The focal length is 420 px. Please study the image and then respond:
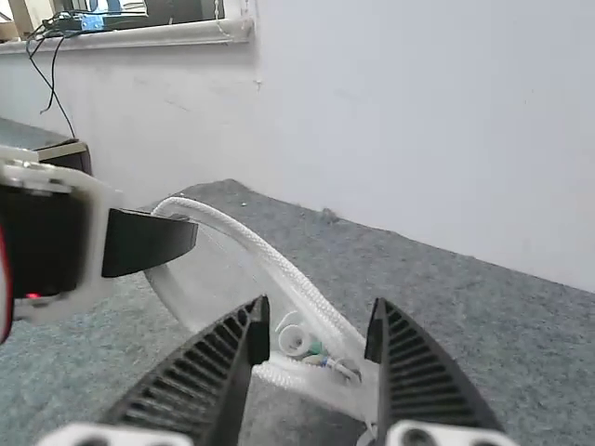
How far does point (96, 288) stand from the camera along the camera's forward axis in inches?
5.71

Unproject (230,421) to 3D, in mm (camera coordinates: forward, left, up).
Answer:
(92, 17, -43)

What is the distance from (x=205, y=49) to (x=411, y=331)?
692 mm

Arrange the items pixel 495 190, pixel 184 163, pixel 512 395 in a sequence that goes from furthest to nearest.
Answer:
pixel 184 163
pixel 495 190
pixel 512 395

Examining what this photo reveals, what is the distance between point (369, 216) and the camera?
1.801 ft

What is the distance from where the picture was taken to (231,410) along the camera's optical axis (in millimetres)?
93

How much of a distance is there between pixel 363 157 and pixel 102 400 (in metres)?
0.380

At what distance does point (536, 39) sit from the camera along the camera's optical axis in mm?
383

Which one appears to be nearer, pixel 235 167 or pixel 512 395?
pixel 512 395

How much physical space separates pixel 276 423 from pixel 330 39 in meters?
0.448

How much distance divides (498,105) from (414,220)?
0.501 feet

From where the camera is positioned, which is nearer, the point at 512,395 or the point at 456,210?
the point at 512,395

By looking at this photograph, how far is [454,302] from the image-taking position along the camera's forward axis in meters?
0.376

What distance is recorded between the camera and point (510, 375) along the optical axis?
303 millimetres

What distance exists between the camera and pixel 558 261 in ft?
1.286

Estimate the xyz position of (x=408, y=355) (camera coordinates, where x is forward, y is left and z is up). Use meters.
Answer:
(0.098, -0.024, -0.031)

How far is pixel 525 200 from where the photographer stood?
1.308 ft

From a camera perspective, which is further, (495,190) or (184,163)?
(184,163)

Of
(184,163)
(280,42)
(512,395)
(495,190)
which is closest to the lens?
(512,395)

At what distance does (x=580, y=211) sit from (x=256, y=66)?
469 millimetres

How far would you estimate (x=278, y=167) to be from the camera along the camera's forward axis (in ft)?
2.128

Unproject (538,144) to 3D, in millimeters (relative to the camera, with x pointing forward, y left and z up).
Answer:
(383, -212, 72)

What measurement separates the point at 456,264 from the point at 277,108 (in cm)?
35.0
